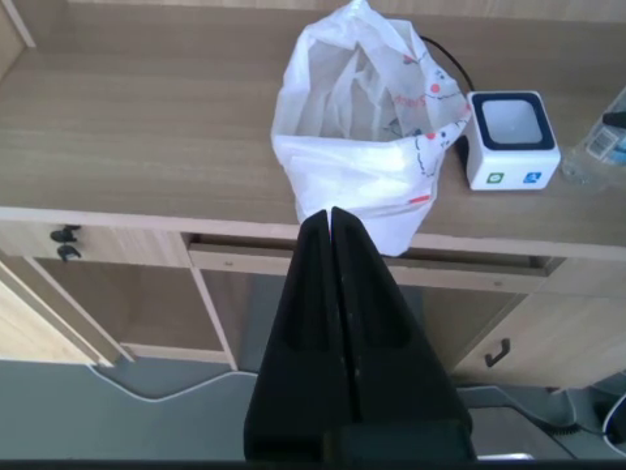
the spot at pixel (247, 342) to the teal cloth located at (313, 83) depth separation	Not in frame
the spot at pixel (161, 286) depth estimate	97 centimeters
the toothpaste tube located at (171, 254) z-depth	No toothpaste tube visible
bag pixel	(359, 124)
